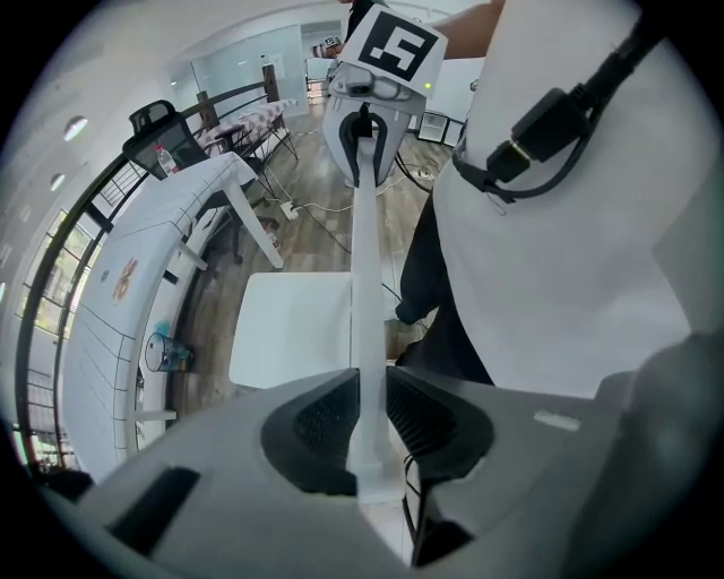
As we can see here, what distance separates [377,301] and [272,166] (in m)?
2.54

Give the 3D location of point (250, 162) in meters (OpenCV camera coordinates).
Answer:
(-0.836, -0.911, 0.931)

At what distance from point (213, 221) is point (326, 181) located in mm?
1124

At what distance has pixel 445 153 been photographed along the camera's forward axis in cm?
204.9

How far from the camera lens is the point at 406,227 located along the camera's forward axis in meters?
1.29

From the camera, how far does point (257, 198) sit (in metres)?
1.42

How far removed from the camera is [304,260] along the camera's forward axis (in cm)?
112.6

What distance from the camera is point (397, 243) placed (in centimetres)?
121.4

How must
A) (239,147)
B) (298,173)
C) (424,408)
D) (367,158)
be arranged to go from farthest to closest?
(298,173) → (239,147) → (367,158) → (424,408)

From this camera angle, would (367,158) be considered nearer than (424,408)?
No

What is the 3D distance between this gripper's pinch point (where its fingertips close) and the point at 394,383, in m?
0.02

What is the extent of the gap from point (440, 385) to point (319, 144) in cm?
299.4

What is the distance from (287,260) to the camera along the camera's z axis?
112.4cm

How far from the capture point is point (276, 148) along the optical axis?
78.31 inches

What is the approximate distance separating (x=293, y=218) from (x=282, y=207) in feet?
0.62

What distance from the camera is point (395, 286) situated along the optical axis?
106.1cm

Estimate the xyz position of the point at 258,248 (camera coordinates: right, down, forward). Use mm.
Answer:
(-820, -301, 1161)

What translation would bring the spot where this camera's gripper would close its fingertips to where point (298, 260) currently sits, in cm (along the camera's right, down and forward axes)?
(-47.7, -24.0, 101.5)

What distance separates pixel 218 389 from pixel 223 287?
680 mm

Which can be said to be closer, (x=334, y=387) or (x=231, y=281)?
(x=334, y=387)

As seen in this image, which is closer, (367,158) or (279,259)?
(367,158)

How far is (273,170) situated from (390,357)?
2368mm

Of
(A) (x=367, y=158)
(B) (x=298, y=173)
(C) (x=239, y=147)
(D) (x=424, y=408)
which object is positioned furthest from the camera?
(B) (x=298, y=173)

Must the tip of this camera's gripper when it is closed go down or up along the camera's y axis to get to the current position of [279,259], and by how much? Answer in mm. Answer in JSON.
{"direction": "up", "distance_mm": 239}

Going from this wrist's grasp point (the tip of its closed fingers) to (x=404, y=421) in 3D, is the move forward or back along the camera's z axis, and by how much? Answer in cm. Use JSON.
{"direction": "back", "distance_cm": 2.7}

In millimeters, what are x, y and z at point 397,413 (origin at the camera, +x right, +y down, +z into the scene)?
(20, 78, 91)

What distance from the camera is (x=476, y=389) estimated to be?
0.212 ft
